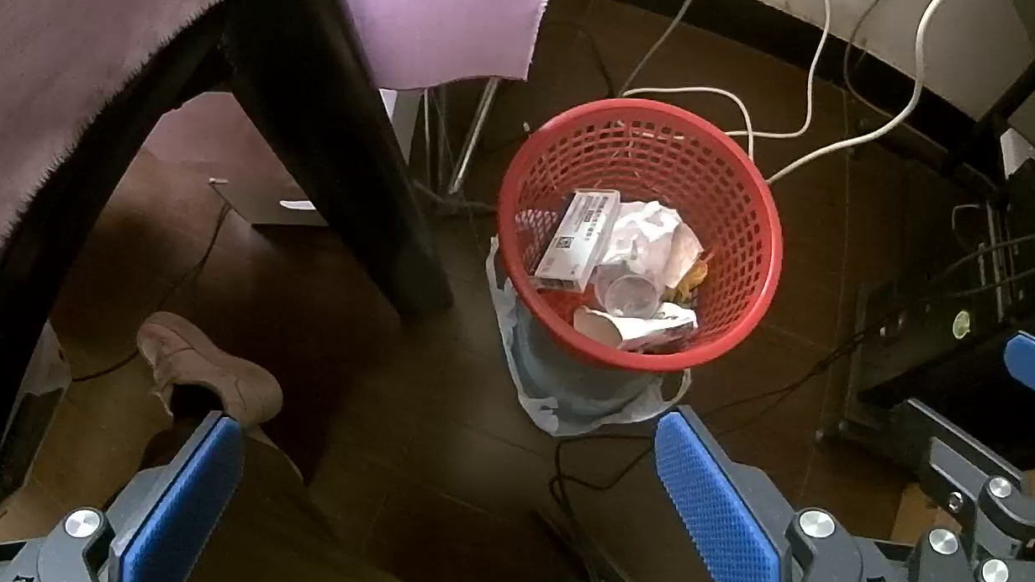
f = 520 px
Prompt: Measure the width of the white carton from the image. I need it in mm. Answer in JSON.
Response: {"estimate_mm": 42}

Prompt: Estimate how far from the lens the purple cloth is. I need it in mm. Answer in JSON.
Response: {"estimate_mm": 96}

